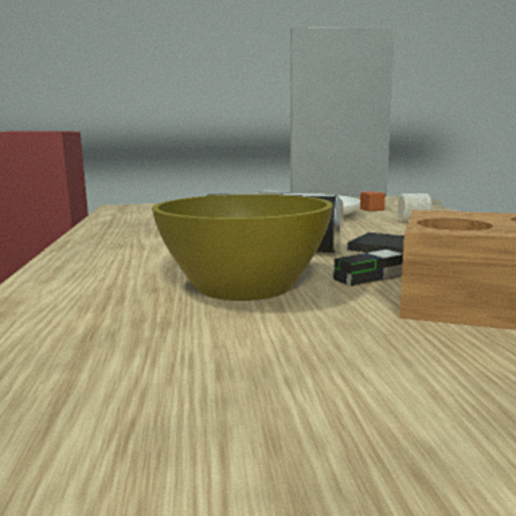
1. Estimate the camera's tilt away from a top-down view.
76°
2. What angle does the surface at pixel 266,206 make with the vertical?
13°
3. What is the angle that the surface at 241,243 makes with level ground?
71°
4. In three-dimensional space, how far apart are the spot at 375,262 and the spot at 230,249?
4.9 inches
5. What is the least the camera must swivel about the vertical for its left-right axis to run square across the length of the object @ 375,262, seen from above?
59°
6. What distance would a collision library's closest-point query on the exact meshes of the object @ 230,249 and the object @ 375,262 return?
0.8 inches
